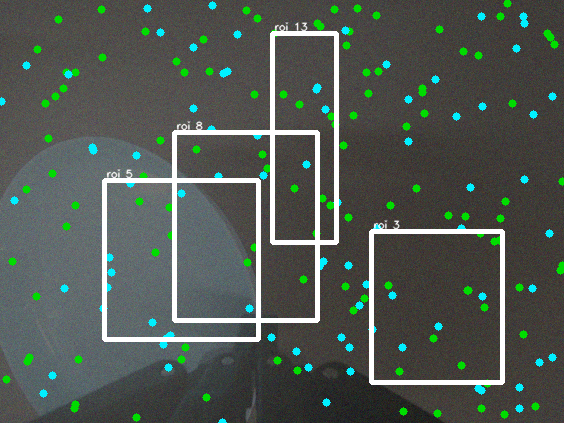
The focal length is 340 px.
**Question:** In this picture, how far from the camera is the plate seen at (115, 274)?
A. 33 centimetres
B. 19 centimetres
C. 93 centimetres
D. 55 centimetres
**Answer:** B

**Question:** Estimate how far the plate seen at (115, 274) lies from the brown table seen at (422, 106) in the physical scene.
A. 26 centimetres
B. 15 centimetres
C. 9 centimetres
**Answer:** A

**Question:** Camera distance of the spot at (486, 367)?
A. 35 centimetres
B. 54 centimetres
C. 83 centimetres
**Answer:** A

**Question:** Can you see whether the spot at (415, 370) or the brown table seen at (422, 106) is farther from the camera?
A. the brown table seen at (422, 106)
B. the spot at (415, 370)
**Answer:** B

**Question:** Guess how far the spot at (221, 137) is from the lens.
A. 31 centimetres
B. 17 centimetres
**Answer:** A

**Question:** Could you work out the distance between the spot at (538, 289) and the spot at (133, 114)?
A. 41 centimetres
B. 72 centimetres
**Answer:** A

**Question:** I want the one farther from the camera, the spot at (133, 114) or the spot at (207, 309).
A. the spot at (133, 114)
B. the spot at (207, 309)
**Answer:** A

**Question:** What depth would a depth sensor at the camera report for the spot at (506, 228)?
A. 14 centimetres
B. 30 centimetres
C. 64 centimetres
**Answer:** B

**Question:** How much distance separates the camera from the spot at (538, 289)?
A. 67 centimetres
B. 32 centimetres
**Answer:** B

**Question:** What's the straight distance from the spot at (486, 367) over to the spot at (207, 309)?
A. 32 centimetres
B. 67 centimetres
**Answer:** A

